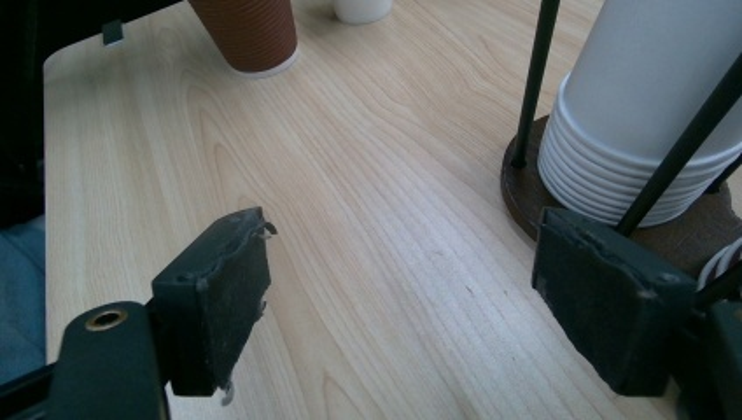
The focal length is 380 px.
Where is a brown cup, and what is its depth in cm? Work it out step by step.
Location: (251, 28)
Endpoints: (212, 37), (296, 37)
Size in pixels = 296 - 212 = 84 px
Real size: about 6.6 cm
Distance from the camera = focal length * real size / size in pixels = 380 * 6.6 / 84 = 29.9 cm
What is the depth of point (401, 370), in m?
0.171
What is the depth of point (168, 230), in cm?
23.9
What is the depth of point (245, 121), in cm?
28.9
